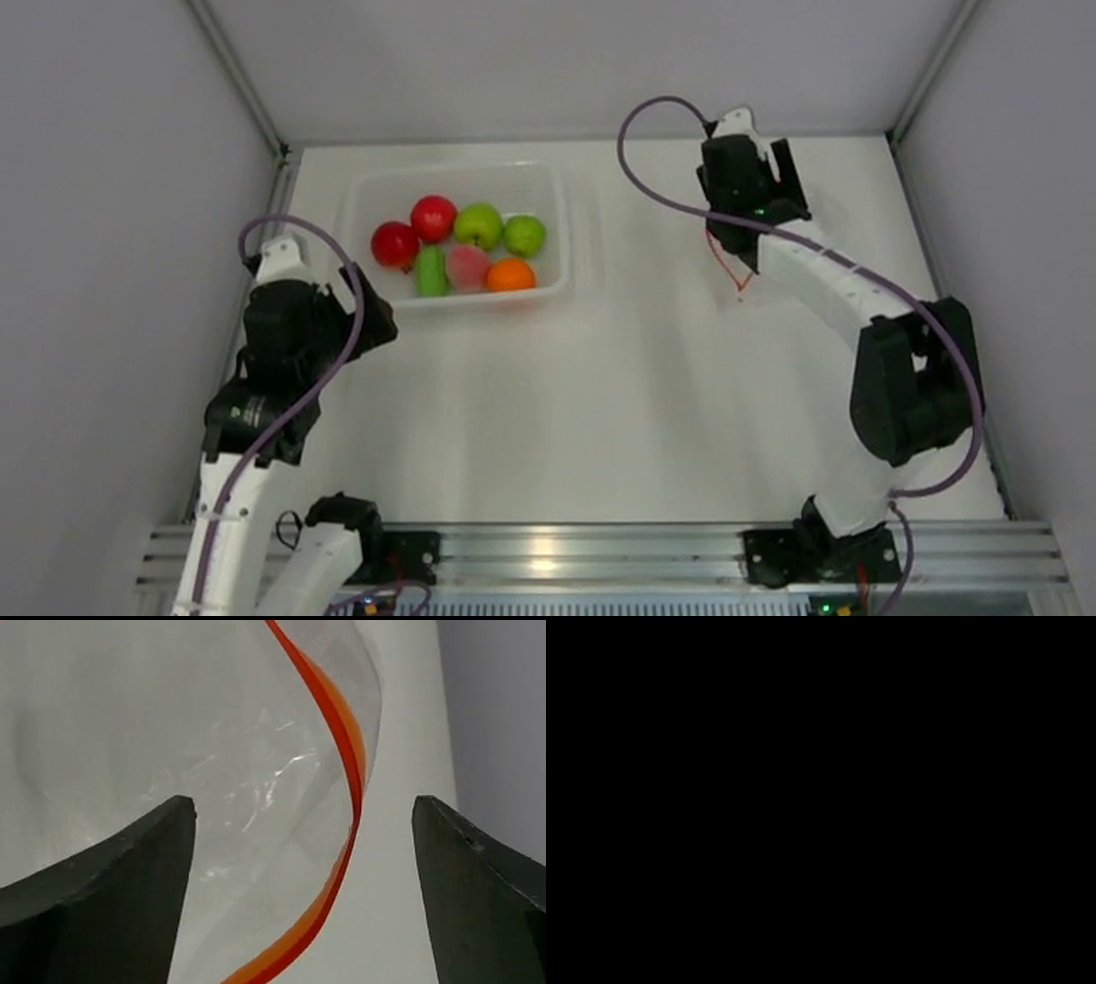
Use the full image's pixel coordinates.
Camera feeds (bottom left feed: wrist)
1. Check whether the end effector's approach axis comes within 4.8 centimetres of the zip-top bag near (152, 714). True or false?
False
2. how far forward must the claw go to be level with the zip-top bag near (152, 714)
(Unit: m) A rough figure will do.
I'd say 0.11 metres.
